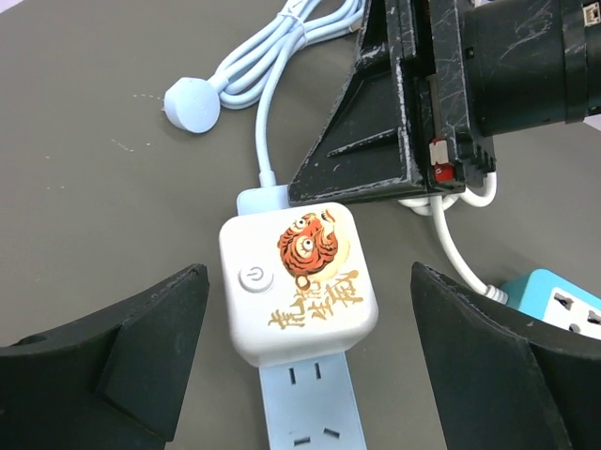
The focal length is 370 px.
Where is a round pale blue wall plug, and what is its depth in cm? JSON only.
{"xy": [192, 105], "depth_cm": 25.0}
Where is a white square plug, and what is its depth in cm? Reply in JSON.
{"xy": [299, 284], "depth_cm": 13.8}
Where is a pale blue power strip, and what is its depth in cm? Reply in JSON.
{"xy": [312, 416], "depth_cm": 17.2}
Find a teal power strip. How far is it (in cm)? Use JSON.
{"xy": [563, 314], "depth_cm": 19.9}
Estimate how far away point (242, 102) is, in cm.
27.3
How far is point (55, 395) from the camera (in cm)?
6.2
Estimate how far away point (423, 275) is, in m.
0.131
